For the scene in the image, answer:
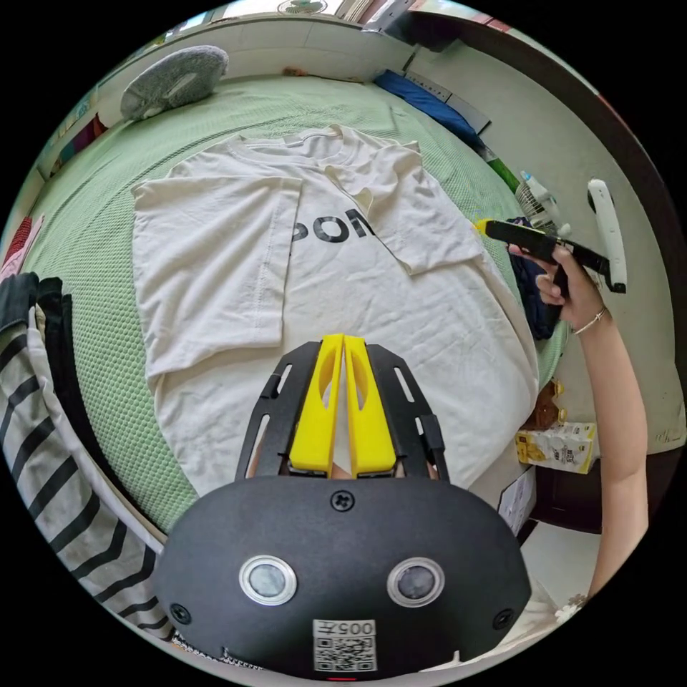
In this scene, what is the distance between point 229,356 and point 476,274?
1.218ft

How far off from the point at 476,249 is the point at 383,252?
18.1 cm

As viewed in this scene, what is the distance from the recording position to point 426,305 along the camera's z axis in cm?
25.0

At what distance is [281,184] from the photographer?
21.7cm

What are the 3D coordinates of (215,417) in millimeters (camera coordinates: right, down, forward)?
(-130, 69, 170)

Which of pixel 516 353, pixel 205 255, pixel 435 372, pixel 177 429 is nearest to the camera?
pixel 177 429

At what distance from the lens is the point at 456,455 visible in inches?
9.29

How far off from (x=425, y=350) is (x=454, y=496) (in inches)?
8.35

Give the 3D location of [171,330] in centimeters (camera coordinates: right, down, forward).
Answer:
(-18.3, -1.9, 16.4)

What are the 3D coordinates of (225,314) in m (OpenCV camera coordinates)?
(-0.125, -0.035, 0.185)

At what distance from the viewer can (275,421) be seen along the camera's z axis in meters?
0.073

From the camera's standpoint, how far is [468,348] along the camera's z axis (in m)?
0.261

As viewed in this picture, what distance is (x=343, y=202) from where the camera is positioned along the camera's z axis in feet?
0.797

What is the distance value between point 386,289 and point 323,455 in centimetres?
21.4

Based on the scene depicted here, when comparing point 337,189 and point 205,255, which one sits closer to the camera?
point 205,255

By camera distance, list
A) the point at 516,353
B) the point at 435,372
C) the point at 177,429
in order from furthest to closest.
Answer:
the point at 516,353
the point at 435,372
the point at 177,429

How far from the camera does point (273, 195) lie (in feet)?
0.699

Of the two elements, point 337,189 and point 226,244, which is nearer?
point 226,244

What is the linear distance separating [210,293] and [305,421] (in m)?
0.190

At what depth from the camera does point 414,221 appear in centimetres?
27.0

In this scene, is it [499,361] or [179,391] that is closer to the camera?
[179,391]

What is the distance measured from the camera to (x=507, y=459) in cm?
97.4

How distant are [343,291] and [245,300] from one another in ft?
0.359
